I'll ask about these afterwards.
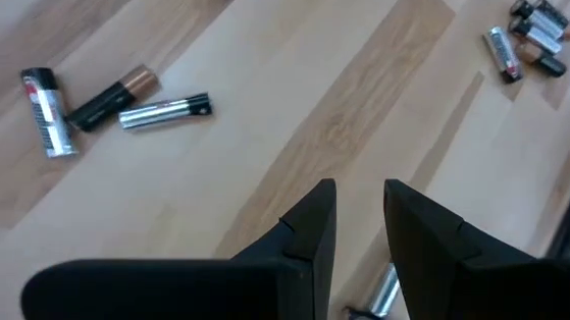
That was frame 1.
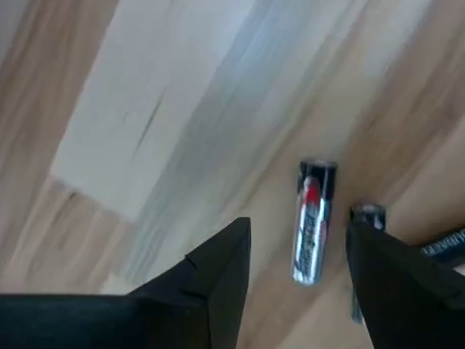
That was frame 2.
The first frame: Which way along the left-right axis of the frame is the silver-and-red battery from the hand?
left

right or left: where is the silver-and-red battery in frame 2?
right

